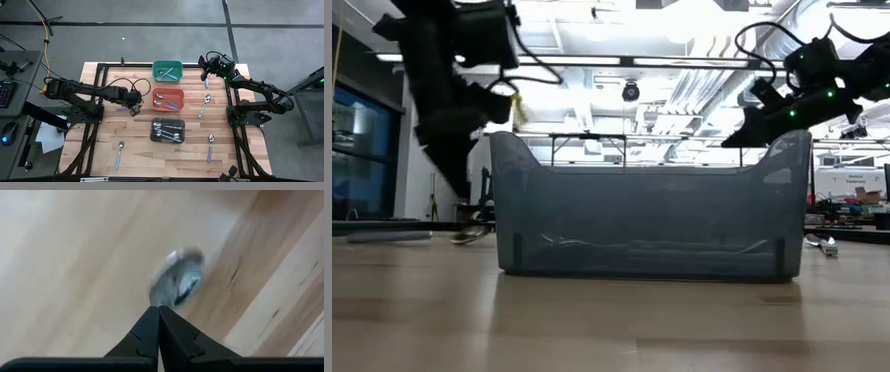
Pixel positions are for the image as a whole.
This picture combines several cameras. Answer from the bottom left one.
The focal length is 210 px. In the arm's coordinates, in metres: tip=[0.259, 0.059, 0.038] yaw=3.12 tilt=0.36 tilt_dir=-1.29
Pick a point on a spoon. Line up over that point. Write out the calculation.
Spoon: pixel (177, 279)
Going straight down, the gripper lands at: (161, 304)
Error right in the image ~ 0.013 m
Error up in the image ~ 0.019 m
Image right, in the arm's axes = (cos(yaw), sin(yaw)) = (cos(3.12), sin(3.12)) = (-1.000, 0.022)
Image up, in the arm's axes = (-sin(yaw), cos(yaw)) = (-0.022, -1.000)
Move = error right * image right + error up * image up = 0.013 * (-1.000, 0.022) + 0.019 * (-0.022, -1.000) = (-0.013, -0.019) m
Goal = tip + move = (0.259, 0.059) + (-0.013, -0.019) = (0.246, 0.040) m
Length of the move = sqrt((-0.013)**2 + (-0.019)**2) = 0.023 m
Already lined up (within 0.02 m)? 0.023 >= 0.02, so no
